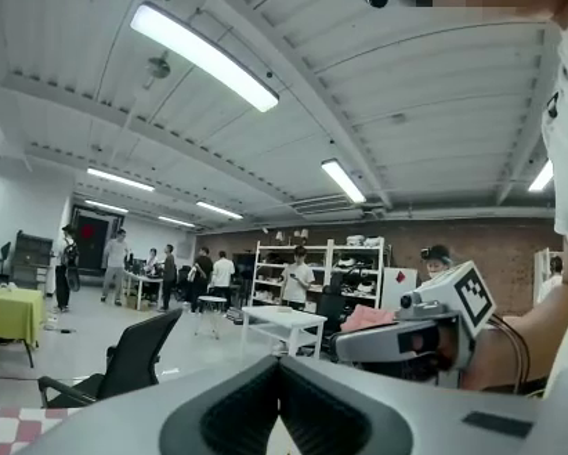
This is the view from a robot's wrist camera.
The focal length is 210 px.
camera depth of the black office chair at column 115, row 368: 0.5 m.
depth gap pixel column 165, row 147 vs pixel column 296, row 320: 0.6 m.
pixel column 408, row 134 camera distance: 2.2 m.
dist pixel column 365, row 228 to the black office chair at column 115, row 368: 4.4 m.
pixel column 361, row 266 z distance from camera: 3.6 m.
